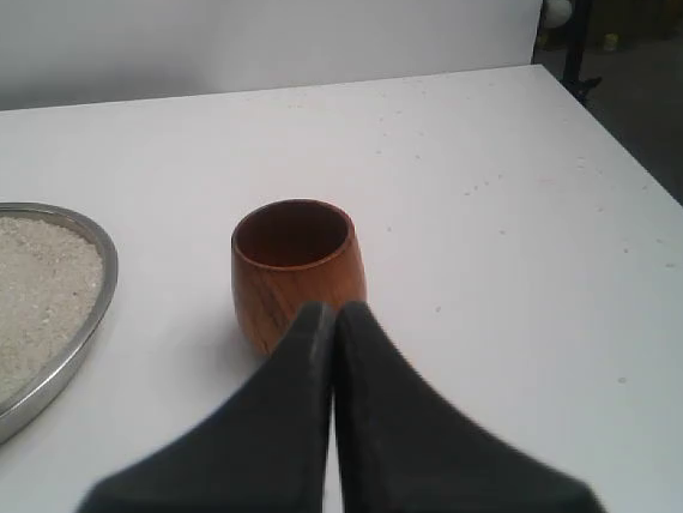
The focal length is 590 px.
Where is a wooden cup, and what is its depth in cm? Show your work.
Position in the image: (292, 270)
Edges: (232, 287), (359, 255)
Size in the image = √((359 − 232)² + (287 − 255)²) = 131 px
Physical size ≈ 7.0 cm
Distance = focal length × physical size / size in the image = 590 × 7.0 / 131 = 31.5 cm
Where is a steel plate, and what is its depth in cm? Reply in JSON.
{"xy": [92, 306], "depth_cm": 35.4}
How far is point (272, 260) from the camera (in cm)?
35.6
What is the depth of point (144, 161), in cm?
54.7
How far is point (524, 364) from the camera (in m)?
0.331
